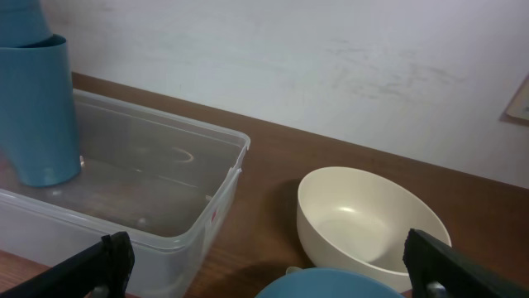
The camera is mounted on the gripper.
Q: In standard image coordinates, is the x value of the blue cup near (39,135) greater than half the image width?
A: no
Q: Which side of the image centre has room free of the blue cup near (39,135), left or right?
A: right
